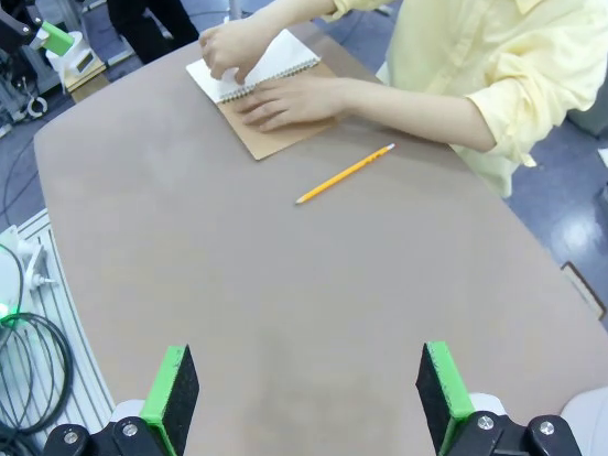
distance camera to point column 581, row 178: 160.4 cm
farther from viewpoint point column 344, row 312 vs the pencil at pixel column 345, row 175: the pencil at pixel column 345, row 175
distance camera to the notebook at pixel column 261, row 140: 59.8 cm
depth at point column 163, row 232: 53.0 cm
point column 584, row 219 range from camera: 150.5 cm
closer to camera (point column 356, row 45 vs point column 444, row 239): point column 444, row 239
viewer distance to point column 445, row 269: 49.4 cm
